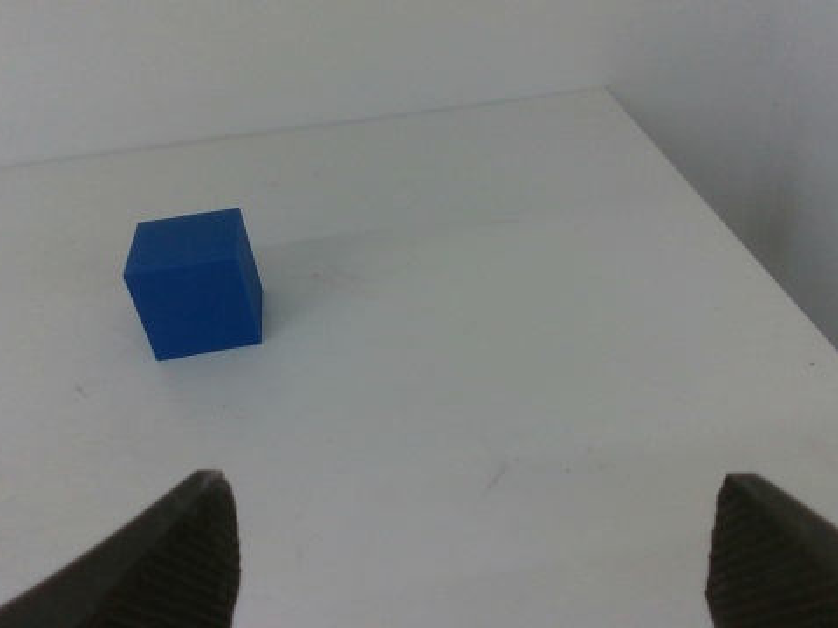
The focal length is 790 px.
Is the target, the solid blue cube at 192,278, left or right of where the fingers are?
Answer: I'm going with left.
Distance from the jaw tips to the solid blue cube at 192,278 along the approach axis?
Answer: About 24.3cm, forward only.
